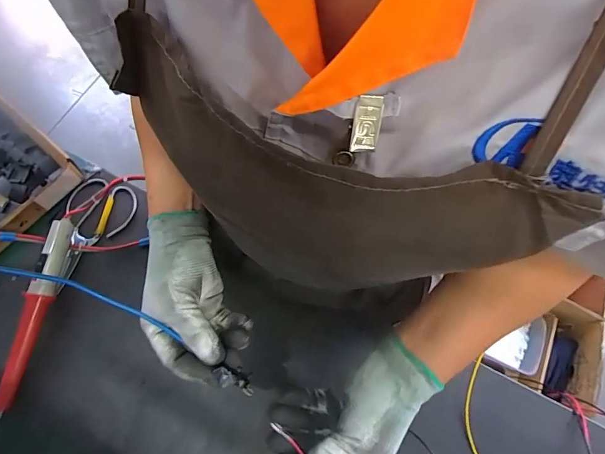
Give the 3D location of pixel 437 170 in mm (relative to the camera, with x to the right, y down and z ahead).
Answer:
(58, -25, 172)

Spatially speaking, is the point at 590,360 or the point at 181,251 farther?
the point at 590,360

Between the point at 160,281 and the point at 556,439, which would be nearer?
the point at 160,281

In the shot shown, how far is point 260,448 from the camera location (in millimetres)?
502

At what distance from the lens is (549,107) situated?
149mm

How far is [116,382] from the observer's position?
1.648ft

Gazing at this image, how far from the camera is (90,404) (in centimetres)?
49.0

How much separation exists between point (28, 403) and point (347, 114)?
573mm

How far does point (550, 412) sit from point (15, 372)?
72.3cm

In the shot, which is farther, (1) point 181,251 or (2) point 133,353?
(2) point 133,353

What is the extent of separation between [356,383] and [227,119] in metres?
0.29

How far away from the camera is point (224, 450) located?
493 mm

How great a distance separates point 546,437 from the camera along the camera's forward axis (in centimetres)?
54.4

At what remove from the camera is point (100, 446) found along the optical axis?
473 mm

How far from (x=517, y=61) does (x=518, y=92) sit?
11 millimetres

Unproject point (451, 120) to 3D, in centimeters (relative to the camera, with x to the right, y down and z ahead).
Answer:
(6.2, -4.5, 16.5)

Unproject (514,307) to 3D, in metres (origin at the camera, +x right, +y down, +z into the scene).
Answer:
(0.177, 0.068, 0.345)

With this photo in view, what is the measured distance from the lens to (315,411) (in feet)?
1.31

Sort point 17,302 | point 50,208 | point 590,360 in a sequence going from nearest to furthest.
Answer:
point 17,302
point 50,208
point 590,360

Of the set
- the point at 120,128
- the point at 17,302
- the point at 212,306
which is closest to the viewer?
the point at 212,306

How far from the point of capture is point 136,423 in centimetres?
48.6

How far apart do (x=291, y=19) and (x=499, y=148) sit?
0.10 meters

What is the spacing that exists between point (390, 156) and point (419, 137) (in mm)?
15
